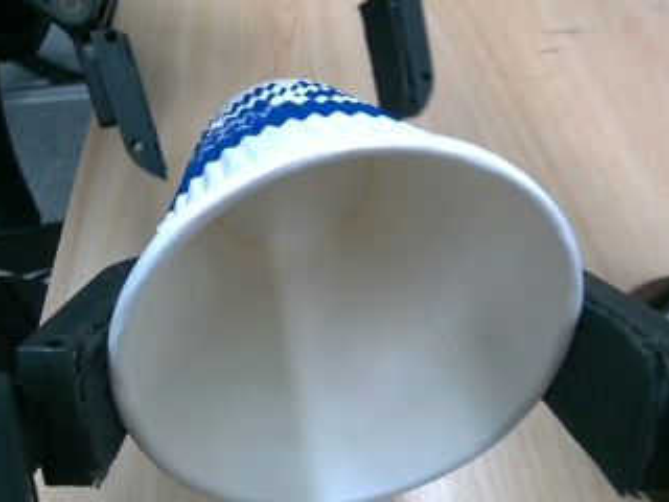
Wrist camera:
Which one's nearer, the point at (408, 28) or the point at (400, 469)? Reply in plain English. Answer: The point at (400, 469), I think.
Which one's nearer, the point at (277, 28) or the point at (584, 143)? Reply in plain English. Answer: The point at (584, 143), I think.
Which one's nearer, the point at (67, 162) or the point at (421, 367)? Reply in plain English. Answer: The point at (421, 367), I think.
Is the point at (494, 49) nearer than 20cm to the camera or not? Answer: no
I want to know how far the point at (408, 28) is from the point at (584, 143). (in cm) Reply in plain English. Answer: My estimate is 17.0cm.
